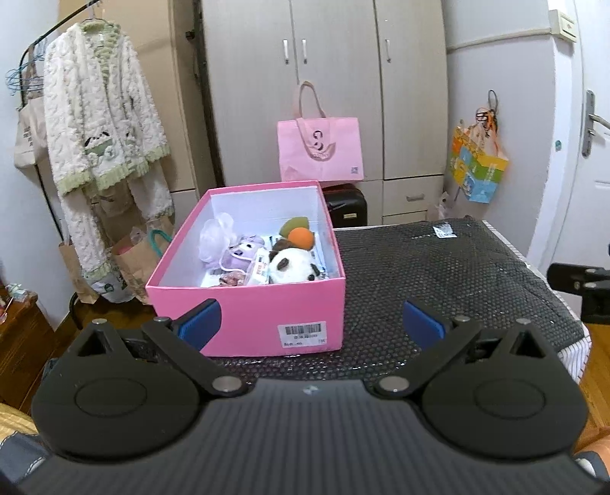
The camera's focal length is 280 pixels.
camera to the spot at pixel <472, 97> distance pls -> 952 mm
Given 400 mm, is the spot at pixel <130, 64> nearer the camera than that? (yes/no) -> no
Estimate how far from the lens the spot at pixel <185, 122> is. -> 1122 mm
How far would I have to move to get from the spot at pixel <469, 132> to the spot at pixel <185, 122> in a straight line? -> 1188 mm
